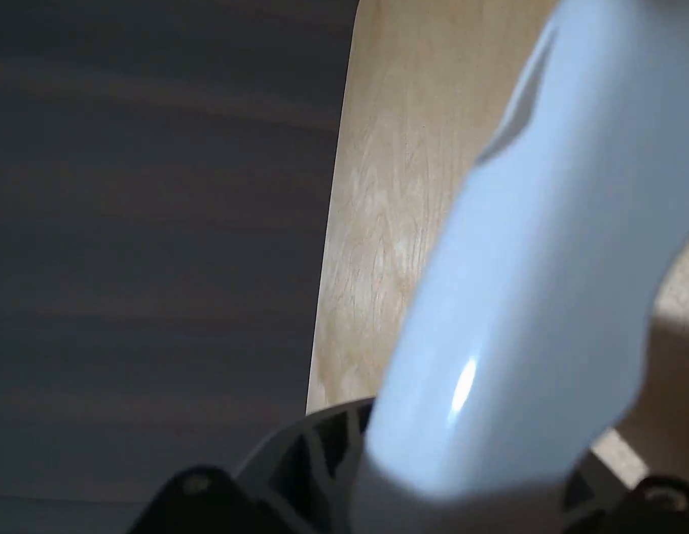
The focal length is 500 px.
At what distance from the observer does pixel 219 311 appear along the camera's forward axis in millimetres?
1127

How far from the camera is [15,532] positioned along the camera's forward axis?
3.881ft

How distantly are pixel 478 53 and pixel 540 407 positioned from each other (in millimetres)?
160

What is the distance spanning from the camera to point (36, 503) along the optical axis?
46.45 inches

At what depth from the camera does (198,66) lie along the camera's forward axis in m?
0.942

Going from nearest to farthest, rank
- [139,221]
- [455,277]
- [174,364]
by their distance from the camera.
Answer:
[455,277] → [139,221] → [174,364]

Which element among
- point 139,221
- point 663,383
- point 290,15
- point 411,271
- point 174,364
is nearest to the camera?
point 663,383

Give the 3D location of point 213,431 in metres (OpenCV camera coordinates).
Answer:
(-0.320, 0.394, 1.217)

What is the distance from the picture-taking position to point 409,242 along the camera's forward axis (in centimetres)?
24.8

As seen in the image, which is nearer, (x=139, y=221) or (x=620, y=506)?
(x=620, y=506)

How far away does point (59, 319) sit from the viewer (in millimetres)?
1071

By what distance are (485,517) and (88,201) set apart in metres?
1.083

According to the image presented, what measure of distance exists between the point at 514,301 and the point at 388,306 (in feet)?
0.715

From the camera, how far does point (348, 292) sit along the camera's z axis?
0.371 m

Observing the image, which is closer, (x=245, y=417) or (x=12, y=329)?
(x=12, y=329)

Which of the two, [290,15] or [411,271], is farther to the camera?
[290,15]

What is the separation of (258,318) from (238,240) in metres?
0.187

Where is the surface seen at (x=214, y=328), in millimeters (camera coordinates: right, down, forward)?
(-292, 137, 1138)

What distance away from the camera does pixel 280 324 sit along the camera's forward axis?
116.4cm

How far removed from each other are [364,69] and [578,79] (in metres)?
0.334

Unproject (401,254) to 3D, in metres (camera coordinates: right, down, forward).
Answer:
(0.028, -0.006, 0.259)

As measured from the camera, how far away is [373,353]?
0.988 ft
